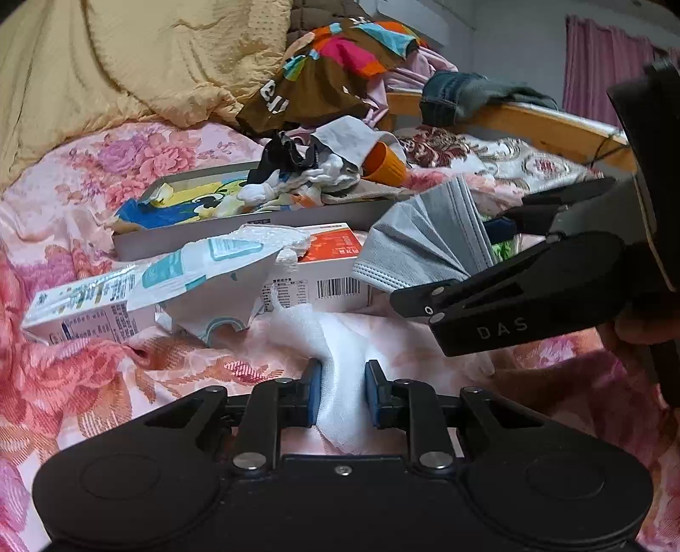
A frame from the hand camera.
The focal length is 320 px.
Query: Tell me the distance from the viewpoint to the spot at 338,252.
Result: Maybe 22 cm.
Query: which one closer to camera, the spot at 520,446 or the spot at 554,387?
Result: Closer: the spot at 520,446
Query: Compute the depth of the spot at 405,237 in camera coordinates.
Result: Its depth is about 19 cm.
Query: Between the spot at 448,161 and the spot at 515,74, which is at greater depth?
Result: The spot at 515,74.
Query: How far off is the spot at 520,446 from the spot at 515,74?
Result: Around 308 cm, point to point.
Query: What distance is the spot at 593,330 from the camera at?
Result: Roughly 19 cm from the viewpoint.
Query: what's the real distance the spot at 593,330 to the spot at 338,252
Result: They're about 21 cm apart.
